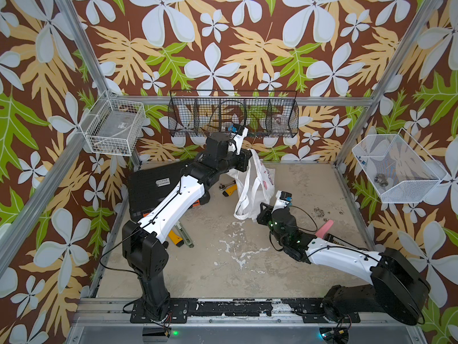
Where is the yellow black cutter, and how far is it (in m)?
(179, 242), 0.910 m
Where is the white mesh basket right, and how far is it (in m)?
(396, 167), 0.834 m
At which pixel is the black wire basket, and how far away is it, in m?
(260, 114), 0.993 m
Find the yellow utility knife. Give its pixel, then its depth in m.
(229, 191), 1.073 m
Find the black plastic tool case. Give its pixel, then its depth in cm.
(155, 185), 103.8 cm
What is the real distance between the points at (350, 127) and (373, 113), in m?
0.128
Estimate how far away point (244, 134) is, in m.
0.675
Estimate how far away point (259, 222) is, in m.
0.760
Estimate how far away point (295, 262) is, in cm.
87.5
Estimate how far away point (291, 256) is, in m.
0.643
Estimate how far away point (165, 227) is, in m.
0.477
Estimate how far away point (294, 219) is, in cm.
63.0
